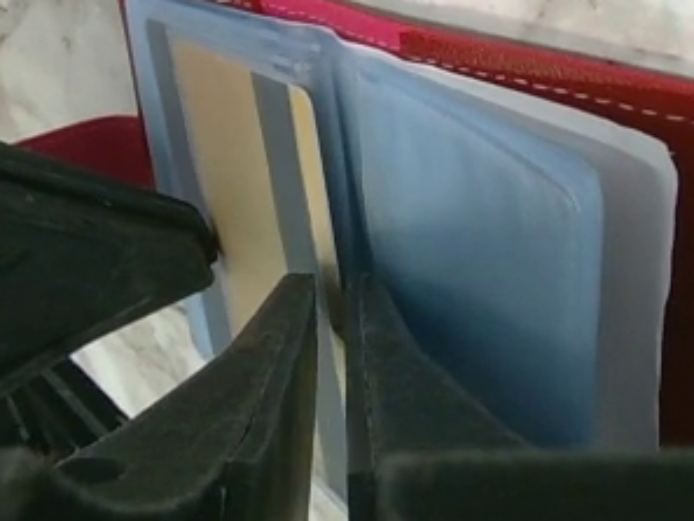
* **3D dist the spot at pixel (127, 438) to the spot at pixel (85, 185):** 11 cm.
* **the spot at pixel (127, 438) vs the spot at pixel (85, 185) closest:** The spot at pixel (127, 438).
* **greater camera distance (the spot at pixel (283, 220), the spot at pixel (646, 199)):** The spot at pixel (283, 220).
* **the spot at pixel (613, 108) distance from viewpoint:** 10 cm.
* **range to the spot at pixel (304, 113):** 14 cm.
